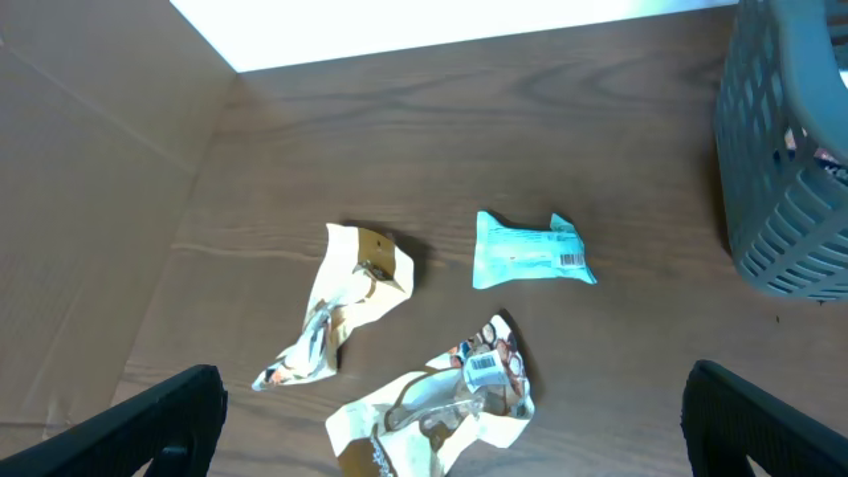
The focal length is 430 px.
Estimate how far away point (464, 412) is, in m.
0.417
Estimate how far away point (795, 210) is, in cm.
25.4
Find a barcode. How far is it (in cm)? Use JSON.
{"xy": [566, 259], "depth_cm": 42.8}
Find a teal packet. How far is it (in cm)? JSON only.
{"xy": [520, 253], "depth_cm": 44.2}
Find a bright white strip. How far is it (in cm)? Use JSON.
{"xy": [266, 33], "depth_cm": 69.4}
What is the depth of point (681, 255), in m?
0.429
